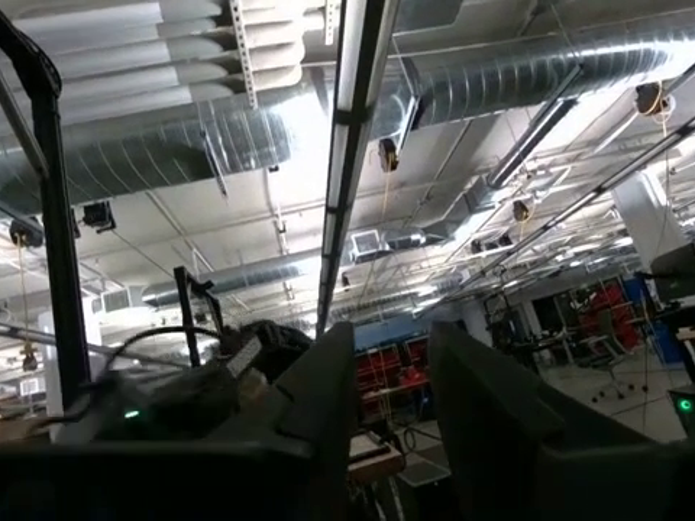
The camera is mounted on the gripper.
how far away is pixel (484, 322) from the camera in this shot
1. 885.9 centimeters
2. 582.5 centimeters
2.
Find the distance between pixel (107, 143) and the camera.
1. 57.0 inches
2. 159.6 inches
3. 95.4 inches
3.
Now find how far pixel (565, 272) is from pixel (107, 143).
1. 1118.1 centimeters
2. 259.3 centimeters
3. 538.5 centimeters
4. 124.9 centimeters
3.
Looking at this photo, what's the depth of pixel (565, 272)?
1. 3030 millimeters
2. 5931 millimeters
2.
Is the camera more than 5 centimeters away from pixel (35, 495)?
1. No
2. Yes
1.
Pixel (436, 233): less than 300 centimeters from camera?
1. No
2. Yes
1.
